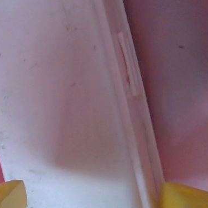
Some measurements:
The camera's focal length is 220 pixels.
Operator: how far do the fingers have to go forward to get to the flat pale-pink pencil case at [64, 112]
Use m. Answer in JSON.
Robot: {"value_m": 0.028}
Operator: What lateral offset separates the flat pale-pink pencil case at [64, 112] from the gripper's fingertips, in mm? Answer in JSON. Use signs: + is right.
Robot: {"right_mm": -15}
